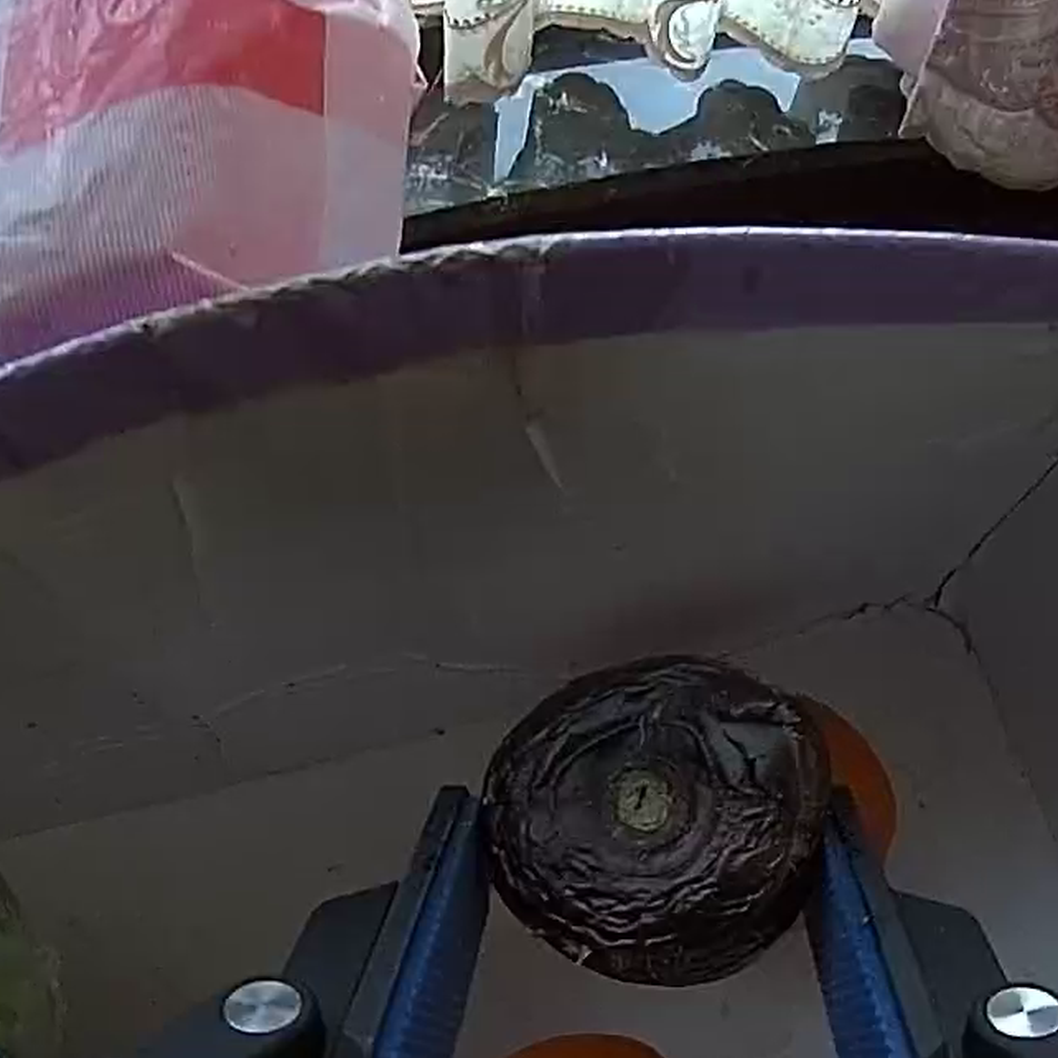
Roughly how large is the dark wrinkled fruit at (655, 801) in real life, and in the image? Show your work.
Physical size ~ 3.8 cm
Edge pixels: (655, 660), (655, 984)
Size in the image = 984 - 660 = 324 px
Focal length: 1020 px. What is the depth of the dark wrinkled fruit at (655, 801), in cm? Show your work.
Distance = focal length * physical size / size in the image = 1020 * 3.8 / 324 = 12.0 cm
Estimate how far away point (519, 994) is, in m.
0.179
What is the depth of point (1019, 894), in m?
0.199
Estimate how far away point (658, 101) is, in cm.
101.6
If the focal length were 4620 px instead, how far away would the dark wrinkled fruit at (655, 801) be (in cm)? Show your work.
Distance = focal length * physical size / size in the image = 4620 * 3.8 / 324 = 54.2 cm
